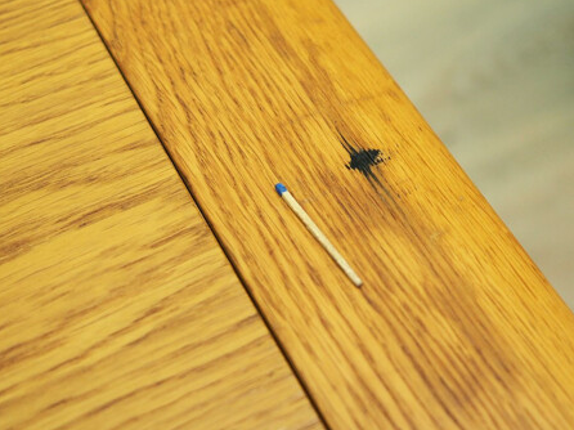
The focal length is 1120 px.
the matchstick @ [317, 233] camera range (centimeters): 32.9
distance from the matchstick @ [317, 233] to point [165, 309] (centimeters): 4.9
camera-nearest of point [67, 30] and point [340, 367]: point [340, 367]
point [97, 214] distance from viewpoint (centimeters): 33.8
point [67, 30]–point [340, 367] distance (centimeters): 15.5
